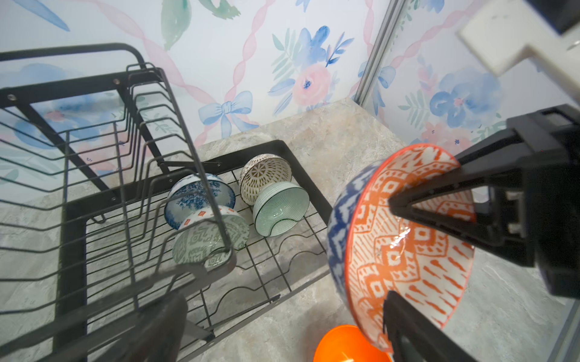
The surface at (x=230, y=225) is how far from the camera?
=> 34.4 cm
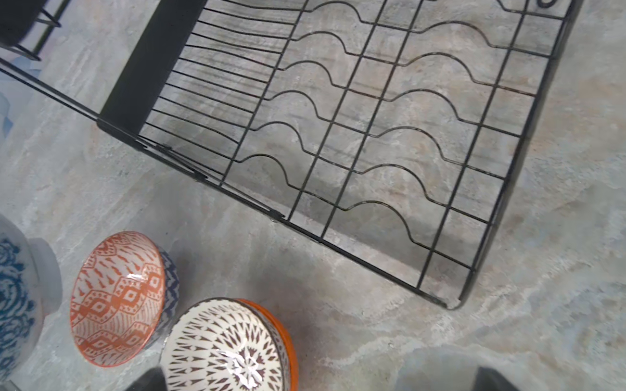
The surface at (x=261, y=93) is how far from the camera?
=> 38.1 cm
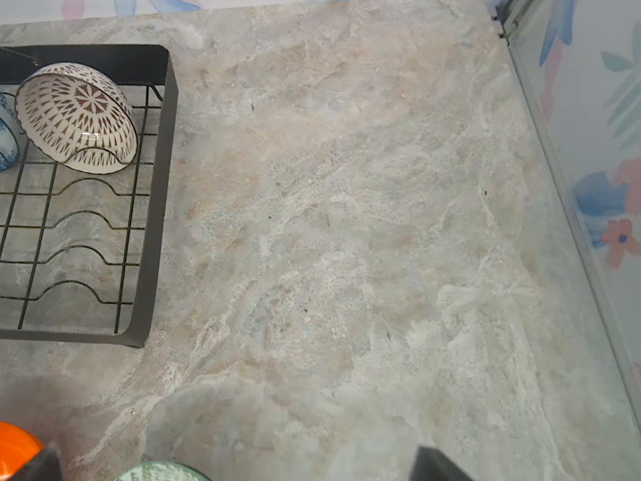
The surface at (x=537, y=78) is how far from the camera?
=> 56.3 cm
